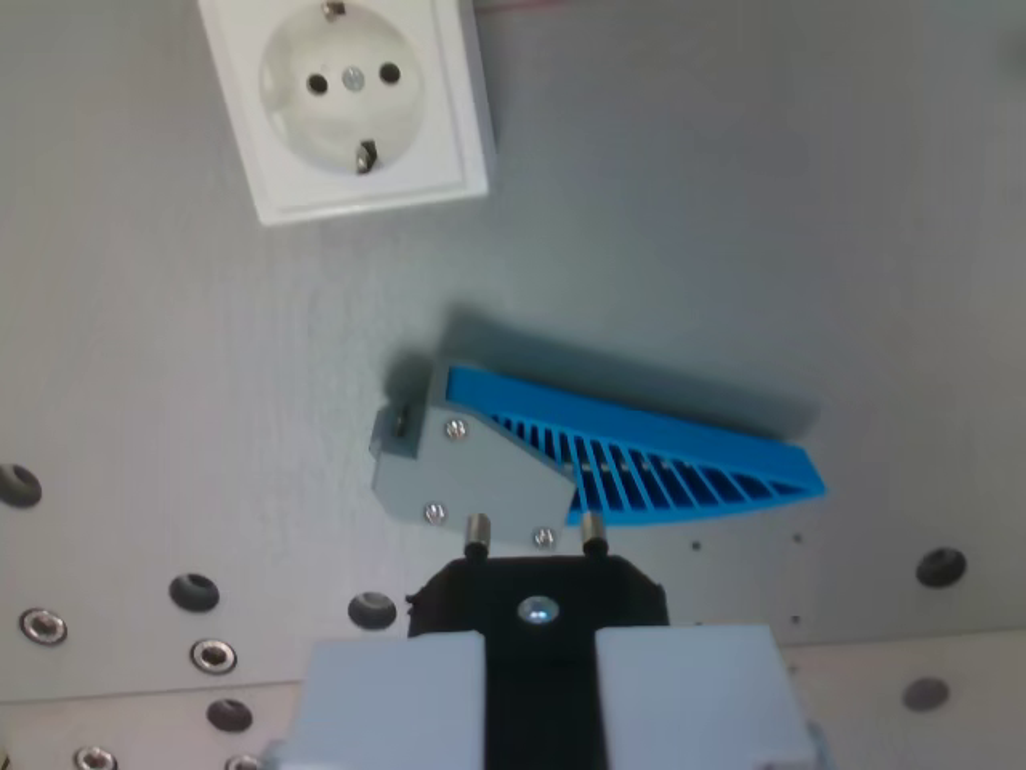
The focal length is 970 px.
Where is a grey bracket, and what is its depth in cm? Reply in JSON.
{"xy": [443, 472], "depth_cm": 29.6}
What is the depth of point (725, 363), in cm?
32.4
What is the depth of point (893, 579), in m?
0.364
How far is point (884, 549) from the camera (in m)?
0.358
